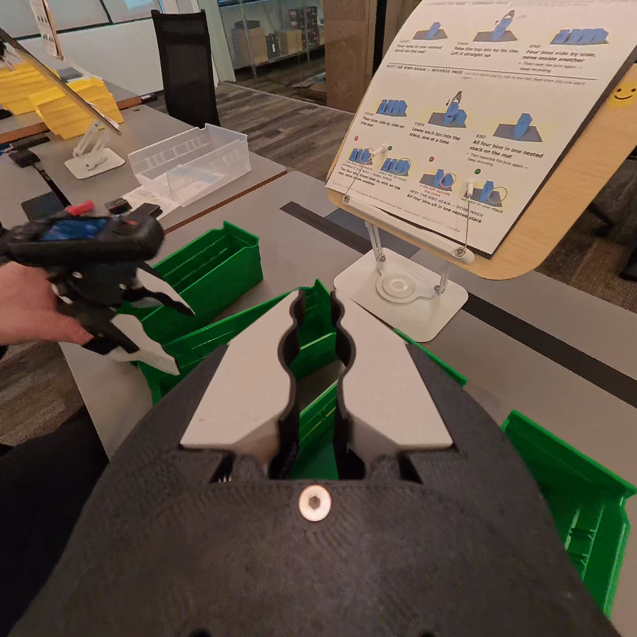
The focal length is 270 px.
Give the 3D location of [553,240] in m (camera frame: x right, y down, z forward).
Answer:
(0.261, -0.087, 0.296)

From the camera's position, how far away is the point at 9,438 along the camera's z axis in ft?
3.57

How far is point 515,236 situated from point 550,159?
0.09m

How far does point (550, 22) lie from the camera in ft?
1.00

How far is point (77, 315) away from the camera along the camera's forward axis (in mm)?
250

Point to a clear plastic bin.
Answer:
[193, 162]

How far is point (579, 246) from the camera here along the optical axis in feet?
5.00

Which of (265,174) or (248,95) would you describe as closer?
(265,174)

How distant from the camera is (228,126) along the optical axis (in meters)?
3.13

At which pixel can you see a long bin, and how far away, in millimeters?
[206,341], 384 millimeters

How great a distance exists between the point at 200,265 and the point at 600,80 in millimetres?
604

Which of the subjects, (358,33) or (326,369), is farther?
(358,33)

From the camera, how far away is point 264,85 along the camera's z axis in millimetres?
4065

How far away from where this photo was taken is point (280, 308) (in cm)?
11.5

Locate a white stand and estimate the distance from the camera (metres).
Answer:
(399, 293), 0.515 metres

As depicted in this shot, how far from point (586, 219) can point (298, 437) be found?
2299 mm

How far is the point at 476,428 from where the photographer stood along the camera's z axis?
0.07 metres

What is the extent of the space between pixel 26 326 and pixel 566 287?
30.92 inches

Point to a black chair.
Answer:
(186,65)

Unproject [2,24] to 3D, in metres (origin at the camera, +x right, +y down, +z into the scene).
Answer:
(-3.391, -3.156, 2.868)

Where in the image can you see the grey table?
(310,213)

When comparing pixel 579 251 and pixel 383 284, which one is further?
pixel 579 251
